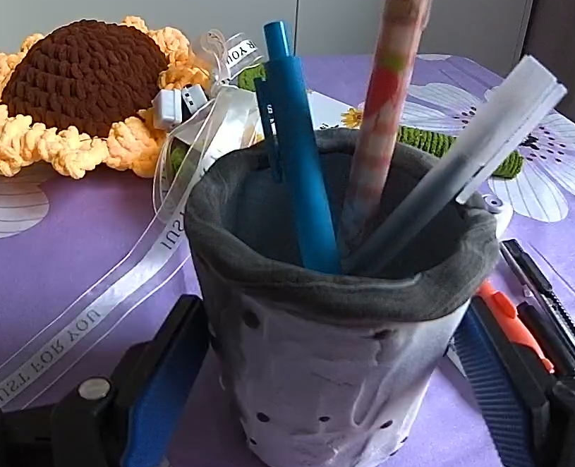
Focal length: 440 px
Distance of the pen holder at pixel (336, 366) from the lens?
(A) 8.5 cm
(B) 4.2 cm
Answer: A
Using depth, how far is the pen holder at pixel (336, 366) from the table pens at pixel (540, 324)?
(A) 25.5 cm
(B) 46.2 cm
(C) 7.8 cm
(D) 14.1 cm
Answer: D
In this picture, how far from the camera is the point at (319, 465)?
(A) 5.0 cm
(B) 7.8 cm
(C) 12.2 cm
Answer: C
